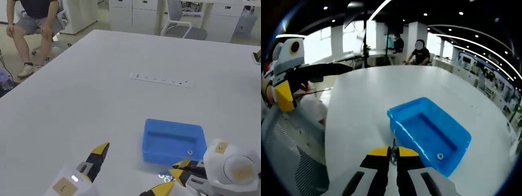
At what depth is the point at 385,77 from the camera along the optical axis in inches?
18.77

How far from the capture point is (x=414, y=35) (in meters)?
2.803

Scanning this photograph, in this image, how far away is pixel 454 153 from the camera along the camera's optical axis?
0.456 feet

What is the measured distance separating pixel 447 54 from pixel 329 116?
6849 millimetres

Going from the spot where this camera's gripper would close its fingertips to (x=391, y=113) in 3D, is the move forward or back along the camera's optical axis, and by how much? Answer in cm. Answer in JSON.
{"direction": "forward", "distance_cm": 4.8}

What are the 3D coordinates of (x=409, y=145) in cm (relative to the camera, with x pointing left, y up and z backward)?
(-3.1, -7.5, -14.3)

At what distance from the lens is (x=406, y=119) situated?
0.226 metres

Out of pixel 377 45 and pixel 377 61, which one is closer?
pixel 377 61

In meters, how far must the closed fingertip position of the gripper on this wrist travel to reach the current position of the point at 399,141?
0.055

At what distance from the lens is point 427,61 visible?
1931 mm

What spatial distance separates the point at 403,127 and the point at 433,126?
0.368ft

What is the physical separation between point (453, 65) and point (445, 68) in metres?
0.562

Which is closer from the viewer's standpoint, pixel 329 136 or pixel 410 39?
pixel 329 136

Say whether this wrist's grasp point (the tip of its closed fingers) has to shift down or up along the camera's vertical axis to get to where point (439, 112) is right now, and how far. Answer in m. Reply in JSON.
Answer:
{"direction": "up", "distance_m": 0.043}

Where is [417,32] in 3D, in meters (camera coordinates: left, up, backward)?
(-1.070, 3.108, -2.621)

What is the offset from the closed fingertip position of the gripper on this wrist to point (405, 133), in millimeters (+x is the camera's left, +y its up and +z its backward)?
(-18, 13, -15)

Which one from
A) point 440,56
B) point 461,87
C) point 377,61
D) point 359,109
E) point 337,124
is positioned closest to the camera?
point 337,124

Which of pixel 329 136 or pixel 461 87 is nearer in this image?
pixel 329 136

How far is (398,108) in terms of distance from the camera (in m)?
0.189

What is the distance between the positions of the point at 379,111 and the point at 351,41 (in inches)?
148.76

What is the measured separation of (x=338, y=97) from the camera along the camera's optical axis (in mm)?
299

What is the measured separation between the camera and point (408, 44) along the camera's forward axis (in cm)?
340.2

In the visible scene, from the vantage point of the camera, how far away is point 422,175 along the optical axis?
0.154 feet

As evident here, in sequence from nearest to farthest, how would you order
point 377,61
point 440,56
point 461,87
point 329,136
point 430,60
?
point 329,136
point 461,87
point 430,60
point 377,61
point 440,56

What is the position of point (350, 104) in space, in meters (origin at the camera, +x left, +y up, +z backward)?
(0.143, 0.002, -0.271)

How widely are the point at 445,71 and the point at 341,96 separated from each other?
1063 millimetres

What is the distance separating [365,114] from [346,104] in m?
0.097
